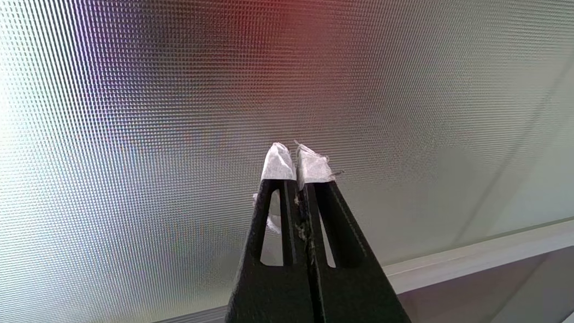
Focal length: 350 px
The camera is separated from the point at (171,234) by 29 centimetres.
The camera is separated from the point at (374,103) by 28 centimetres.
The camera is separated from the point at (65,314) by 31 centimetres.
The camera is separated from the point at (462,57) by 30 centimetres.
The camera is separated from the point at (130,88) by 21 centimetres.
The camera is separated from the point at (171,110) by 23 centimetres.
